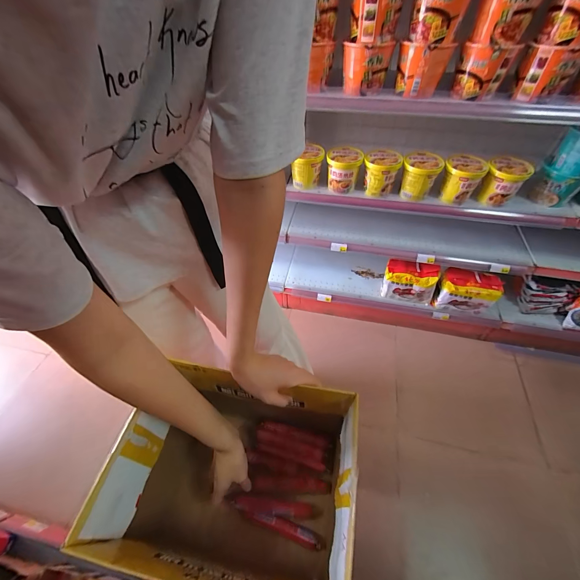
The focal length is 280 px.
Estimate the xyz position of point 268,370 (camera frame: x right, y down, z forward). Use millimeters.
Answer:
(-30, 113, 395)

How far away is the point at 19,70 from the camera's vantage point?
0.486ft

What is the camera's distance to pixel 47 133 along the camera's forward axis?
0.180m

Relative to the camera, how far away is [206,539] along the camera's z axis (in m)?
0.503

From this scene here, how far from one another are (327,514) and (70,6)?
699 mm

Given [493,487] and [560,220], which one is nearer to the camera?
[560,220]

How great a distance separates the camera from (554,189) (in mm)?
789

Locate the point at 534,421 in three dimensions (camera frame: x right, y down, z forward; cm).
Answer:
(89.3, 48.3, 102.5)

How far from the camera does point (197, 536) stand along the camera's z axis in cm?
50.4

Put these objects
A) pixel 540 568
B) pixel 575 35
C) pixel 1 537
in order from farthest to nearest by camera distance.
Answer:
pixel 540 568 → pixel 1 537 → pixel 575 35

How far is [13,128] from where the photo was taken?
16.7cm

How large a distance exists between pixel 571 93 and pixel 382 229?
1.878ft

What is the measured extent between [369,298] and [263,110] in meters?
1.040

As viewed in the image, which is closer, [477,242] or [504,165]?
[504,165]

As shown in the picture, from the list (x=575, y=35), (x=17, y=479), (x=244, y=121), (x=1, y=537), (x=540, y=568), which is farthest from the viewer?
(x=17, y=479)

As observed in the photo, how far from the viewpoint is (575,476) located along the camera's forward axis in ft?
2.936

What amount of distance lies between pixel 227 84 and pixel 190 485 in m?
0.656

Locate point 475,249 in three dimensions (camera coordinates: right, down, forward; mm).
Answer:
(679, -149, 1024)

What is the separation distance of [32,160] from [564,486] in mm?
1439

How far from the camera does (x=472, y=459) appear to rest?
990 mm

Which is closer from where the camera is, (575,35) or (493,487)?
(575,35)

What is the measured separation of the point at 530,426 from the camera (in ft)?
3.353

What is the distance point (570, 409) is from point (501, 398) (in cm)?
19.6
